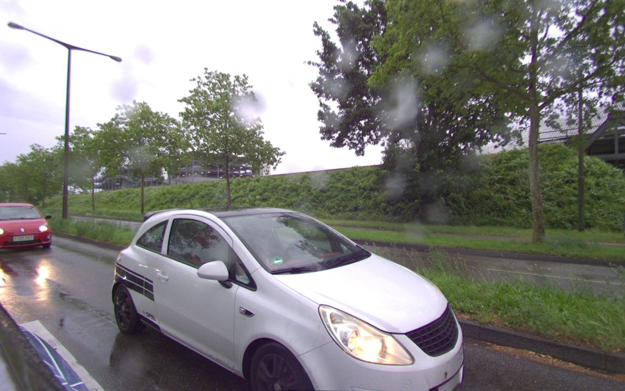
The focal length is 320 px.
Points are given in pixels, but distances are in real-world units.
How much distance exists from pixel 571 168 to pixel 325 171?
27.0m

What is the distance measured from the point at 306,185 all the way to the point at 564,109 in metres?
27.6

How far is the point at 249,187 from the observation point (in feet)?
150

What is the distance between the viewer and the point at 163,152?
106 ft

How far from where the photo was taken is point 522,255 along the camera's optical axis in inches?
391

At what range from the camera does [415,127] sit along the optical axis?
20004 mm

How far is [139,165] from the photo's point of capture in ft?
110

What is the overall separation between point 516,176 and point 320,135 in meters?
14.9

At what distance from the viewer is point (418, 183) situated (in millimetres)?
26112

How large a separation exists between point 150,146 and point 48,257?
2449cm

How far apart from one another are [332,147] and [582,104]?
15642 millimetres

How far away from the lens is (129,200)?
75.3 meters

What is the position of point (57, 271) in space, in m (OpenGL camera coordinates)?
(-5.50, -1.65, -7.12)

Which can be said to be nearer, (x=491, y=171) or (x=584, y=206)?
(x=584, y=206)

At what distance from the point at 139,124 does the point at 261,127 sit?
632 inches

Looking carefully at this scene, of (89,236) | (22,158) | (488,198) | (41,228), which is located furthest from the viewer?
(22,158)

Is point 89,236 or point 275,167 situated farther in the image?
point 275,167

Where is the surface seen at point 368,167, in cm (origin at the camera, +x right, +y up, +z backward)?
(676, 289, -3620)

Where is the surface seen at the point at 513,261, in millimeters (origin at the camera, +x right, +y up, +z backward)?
(6169, -1955, -9727)

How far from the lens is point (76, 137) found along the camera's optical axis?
41.2 m

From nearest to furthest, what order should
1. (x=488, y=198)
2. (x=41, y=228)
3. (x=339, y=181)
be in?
(x=41, y=228), (x=488, y=198), (x=339, y=181)

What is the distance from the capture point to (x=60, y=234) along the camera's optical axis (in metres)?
14.4

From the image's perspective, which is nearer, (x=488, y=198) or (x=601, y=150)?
(x=488, y=198)
